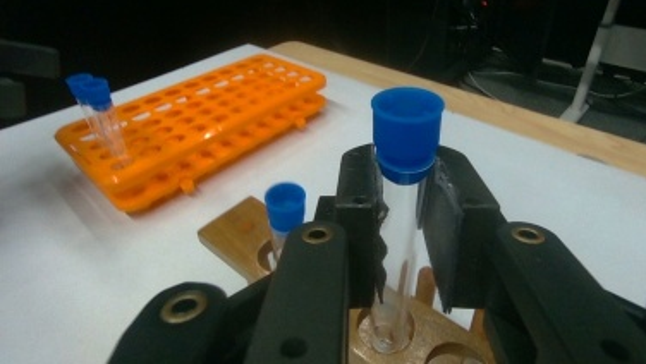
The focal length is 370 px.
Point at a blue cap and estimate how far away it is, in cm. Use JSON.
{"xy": [284, 194], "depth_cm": 15.2}
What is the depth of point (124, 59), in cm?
106.7
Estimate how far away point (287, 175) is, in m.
0.357
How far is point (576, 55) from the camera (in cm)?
194.3
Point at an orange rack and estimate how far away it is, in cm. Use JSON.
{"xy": [208, 119], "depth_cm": 35.3}
